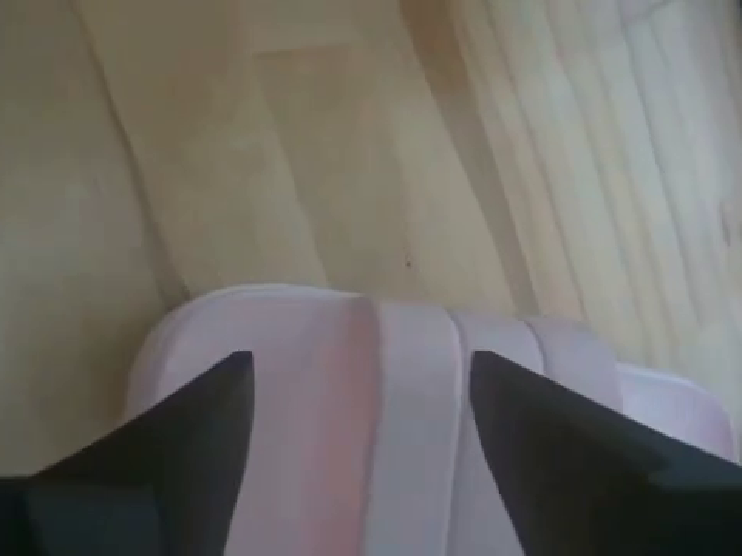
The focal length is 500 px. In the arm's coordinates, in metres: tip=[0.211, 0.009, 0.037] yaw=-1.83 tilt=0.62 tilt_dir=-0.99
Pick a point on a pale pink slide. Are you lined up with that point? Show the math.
Pale pink slide: at (379, 454)
Going straight down, the gripper lands at: (346, 362)
Error right in the image ~ 0.003 m
Error up in the image ~ -0.020 m
Image right, in the arm's axes = (cos(yaw), sin(yaw)) = (cos(-1.83), sin(-1.83)) = (-0.256, -0.967)
Image up, in the arm's axes = (-sin(yaw), cos(yaw)) = (0.967, -0.256)
Move = error right * image right + error up * image up = 0.003 * (-0.256, -0.967) + (-0.020) * (0.967, -0.256) = (-0.020, 0.002) m
Target = tip + move = (0.211, 0.009) + (-0.020, 0.002) = (0.191, 0.011) m
Length of the move = sqrt((-0.020)**2 + 0.002**2) = 0.02010 m
Lined up (within 0.02 m)? 0.02010 >= 0.02, so no
